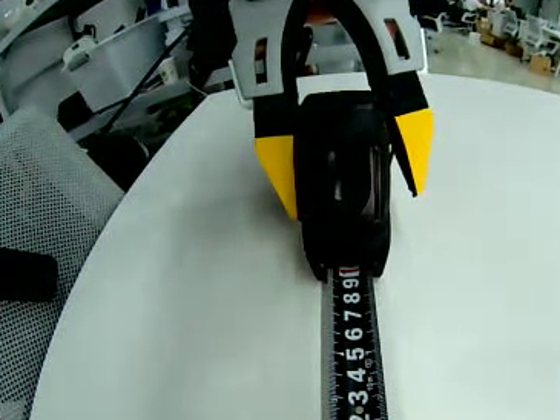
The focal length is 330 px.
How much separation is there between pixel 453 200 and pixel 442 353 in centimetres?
11.9

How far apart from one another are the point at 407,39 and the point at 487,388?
180 millimetres

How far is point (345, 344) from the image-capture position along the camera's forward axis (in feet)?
0.427

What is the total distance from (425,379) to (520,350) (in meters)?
0.054

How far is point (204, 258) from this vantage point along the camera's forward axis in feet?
0.691

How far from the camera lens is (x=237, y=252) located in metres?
0.208

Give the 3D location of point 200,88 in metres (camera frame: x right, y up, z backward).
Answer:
(-0.282, 0.413, -1.022)

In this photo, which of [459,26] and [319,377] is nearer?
[319,377]

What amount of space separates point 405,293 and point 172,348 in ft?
0.434

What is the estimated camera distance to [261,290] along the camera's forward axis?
18.0 cm

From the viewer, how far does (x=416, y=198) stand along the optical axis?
21.2 centimetres

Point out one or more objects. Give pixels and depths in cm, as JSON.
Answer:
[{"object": "blade", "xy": [352, 357], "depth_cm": 12.5}]

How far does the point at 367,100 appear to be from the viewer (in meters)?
0.159

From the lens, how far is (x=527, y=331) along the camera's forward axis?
0.121 m

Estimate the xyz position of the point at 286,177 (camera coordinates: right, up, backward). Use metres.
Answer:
(0.003, 0.017, -0.169)

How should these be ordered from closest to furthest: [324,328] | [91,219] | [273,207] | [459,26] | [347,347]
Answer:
[347,347] → [324,328] → [273,207] → [91,219] → [459,26]

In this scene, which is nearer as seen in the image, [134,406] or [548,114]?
[134,406]

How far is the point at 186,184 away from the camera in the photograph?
29.1cm
